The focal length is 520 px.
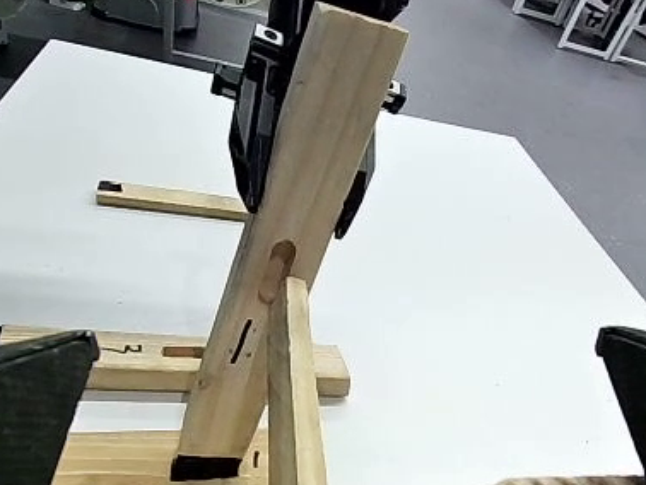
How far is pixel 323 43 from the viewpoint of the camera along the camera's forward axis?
0.20 m

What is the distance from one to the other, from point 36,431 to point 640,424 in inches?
3.60

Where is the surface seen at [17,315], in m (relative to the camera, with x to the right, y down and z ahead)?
(-0.209, 0.050, 0.357)

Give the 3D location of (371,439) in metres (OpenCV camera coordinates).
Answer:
(0.033, 0.131, 0.330)

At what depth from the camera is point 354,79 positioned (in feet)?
0.68

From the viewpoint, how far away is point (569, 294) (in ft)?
1.68

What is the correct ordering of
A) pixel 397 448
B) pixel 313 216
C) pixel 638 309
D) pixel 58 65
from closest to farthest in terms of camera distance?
1. pixel 313 216
2. pixel 397 448
3. pixel 638 309
4. pixel 58 65

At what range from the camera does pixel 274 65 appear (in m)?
0.25

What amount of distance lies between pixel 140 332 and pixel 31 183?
0.698ft

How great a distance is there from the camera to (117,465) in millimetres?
261

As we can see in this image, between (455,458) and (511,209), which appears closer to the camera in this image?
(455,458)

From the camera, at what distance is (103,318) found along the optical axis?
37.0 cm

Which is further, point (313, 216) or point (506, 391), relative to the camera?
point (506, 391)

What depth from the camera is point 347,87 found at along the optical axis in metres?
0.21

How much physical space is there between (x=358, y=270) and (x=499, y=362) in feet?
0.49

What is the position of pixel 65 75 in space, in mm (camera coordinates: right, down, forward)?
(-314, -200, 677)

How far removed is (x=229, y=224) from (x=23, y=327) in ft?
0.67

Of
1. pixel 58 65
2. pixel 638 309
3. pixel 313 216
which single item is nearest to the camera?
pixel 313 216

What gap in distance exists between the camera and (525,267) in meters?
0.54

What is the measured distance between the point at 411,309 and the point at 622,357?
368mm

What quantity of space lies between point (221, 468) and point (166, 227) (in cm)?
26.1

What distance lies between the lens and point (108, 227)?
1.501ft
